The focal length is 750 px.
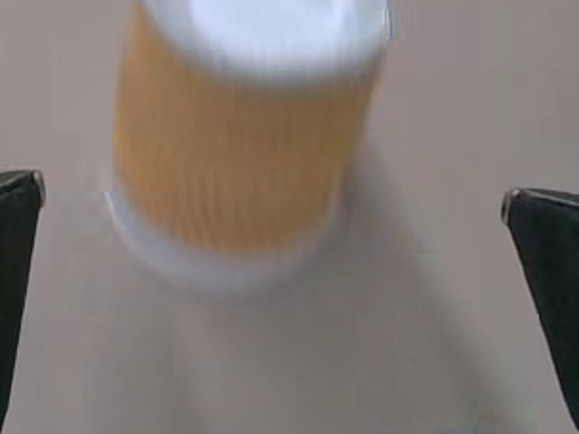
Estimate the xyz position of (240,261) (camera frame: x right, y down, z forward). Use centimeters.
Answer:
(-1.3, 1.1, 19.9)

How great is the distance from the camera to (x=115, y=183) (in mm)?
199

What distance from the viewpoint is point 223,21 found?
0.147 metres

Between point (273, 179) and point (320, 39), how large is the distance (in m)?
0.036

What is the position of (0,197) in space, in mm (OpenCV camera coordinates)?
(-33, -2, 83)

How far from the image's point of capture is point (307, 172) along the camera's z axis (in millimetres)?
173

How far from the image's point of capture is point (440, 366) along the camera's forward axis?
0.658 feet

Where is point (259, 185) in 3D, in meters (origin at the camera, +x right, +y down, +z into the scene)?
(-0.007, -0.007, 0.170)

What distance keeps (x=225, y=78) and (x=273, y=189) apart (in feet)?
0.114

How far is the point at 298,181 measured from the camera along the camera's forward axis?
174 mm

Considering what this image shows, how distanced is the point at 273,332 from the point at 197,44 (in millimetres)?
83

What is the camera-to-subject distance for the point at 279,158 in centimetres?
16.4

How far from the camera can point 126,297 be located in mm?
194

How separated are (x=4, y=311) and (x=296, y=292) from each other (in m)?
0.125

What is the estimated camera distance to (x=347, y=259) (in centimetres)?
21.1

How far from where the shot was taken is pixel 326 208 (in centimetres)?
20.2
